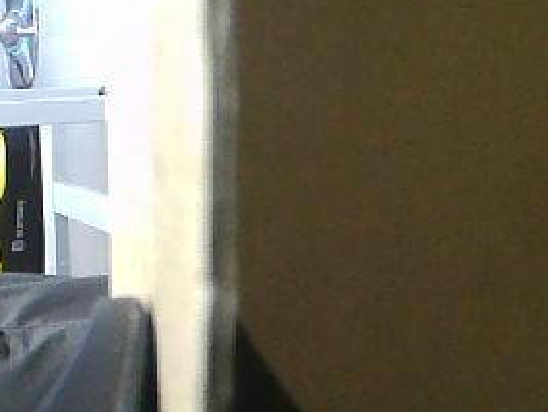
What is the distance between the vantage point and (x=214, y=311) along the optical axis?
0.265 feet

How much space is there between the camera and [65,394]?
9.4 cm

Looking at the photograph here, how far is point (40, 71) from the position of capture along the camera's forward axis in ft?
11.82

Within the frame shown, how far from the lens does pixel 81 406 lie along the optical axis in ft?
0.30

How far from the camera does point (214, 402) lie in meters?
0.08

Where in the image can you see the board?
(534, 71)
